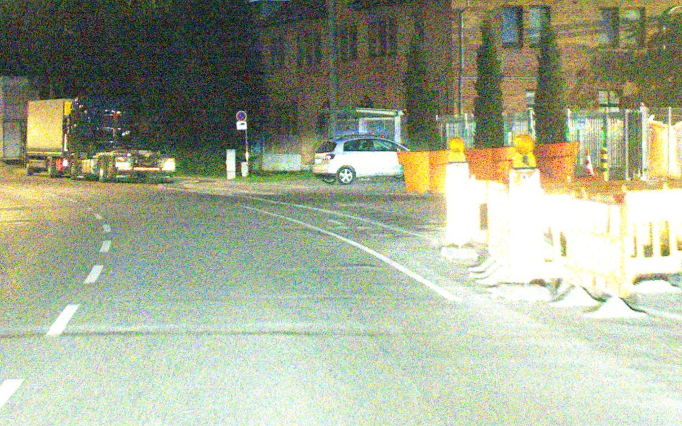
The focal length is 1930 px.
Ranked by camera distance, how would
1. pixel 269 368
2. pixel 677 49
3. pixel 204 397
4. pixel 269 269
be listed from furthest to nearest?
pixel 677 49
pixel 269 269
pixel 269 368
pixel 204 397

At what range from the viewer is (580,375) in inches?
506

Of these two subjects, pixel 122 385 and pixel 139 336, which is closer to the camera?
pixel 122 385

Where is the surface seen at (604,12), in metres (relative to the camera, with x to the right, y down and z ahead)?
(9.78, -7.38, 71.69)

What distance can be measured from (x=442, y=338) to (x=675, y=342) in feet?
6.01

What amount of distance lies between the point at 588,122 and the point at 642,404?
154ft

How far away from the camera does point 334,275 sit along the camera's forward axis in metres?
22.0

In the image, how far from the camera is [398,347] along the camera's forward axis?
14.5 meters

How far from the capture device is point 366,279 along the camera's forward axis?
21494 mm

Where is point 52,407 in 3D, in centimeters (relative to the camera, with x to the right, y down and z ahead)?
(-165, 110, 1106)

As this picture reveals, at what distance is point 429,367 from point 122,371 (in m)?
2.08

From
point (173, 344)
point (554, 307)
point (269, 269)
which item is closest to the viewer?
point (173, 344)

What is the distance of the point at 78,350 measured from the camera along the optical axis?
1416cm

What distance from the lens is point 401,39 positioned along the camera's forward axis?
7639 centimetres

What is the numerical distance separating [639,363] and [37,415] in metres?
4.75

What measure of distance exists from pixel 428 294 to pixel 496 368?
6.41 metres

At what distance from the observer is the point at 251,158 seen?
77.4 meters

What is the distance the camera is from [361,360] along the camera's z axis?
1344 cm

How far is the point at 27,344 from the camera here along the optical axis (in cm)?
1469

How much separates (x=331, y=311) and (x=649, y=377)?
5037 mm

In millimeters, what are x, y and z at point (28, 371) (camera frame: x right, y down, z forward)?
(-2100, 1057, 12980)

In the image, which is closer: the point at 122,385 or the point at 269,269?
the point at 122,385
